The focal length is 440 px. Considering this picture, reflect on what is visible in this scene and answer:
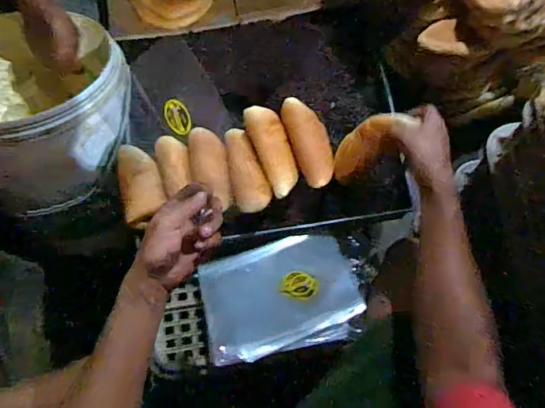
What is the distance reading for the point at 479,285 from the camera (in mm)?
500

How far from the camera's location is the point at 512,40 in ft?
2.82

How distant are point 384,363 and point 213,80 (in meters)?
0.56

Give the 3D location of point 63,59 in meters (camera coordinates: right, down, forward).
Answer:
(-0.347, -0.241, 0.734)

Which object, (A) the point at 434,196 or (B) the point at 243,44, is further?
(B) the point at 243,44

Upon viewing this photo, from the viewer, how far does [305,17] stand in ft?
2.71

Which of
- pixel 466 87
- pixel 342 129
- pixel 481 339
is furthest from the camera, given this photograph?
pixel 466 87

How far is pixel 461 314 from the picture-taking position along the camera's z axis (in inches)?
19.29

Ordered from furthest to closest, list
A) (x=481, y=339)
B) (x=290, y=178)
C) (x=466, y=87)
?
(x=466, y=87) > (x=290, y=178) > (x=481, y=339)

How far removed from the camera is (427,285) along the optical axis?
0.53 meters

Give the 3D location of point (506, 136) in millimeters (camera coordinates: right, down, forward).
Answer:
(324, -94, 612)

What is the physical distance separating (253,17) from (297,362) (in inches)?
24.43

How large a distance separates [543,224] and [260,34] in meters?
0.57

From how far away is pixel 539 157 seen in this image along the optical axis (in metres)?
0.53

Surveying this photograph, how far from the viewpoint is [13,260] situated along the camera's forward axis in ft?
2.30

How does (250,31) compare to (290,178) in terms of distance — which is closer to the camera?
(290,178)

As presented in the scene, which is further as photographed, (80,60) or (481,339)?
(80,60)

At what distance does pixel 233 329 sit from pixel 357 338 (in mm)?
186

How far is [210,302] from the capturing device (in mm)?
685

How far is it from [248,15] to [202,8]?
0.282 ft

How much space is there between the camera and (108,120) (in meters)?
0.71

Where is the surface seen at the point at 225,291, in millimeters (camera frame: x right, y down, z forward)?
(-73, 136, 685)

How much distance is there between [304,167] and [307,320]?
238 mm
